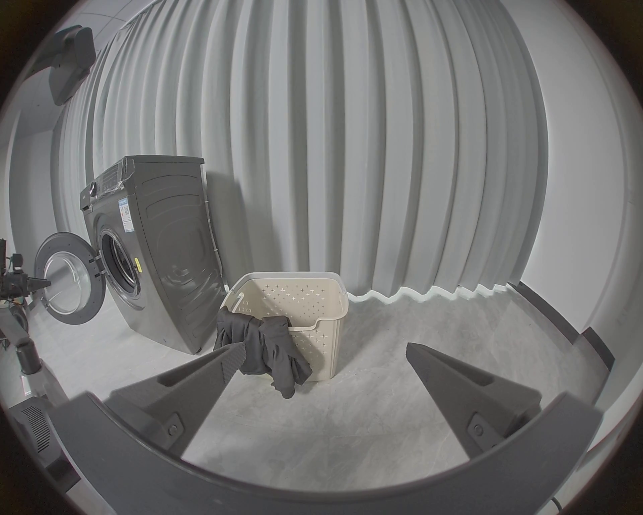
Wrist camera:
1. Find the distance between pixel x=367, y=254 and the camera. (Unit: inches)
37.9 inches.
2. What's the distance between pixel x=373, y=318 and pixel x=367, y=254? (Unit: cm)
35.8 centimetres.
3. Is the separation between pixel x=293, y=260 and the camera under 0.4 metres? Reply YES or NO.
NO.
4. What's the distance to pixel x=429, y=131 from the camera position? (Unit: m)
0.694 metres.
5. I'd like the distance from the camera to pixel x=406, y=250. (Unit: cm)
96.6 centimetres.
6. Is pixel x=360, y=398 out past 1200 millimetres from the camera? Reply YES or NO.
NO.
